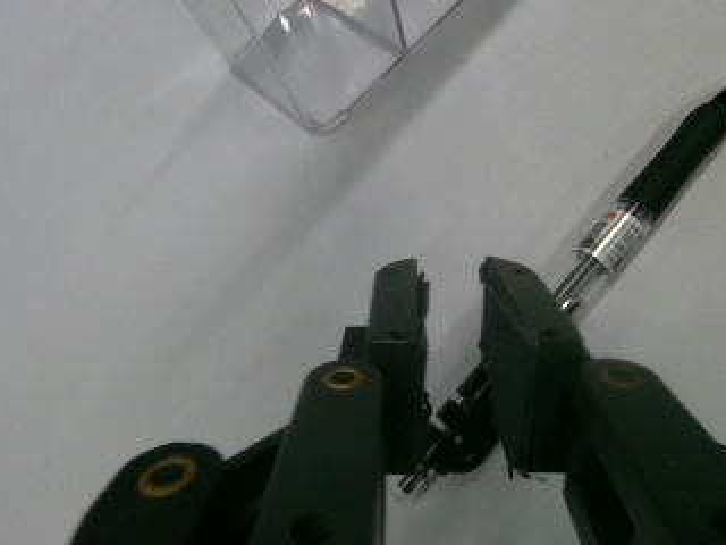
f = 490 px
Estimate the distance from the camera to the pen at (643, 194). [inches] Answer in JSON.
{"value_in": 4.9}
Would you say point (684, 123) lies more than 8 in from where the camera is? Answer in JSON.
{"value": false}
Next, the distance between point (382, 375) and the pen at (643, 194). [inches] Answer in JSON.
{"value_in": 3.7}
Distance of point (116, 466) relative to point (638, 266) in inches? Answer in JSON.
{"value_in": 6.2}
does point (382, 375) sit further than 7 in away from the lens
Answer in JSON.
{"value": false}
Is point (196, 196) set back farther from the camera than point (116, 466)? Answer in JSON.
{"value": true}
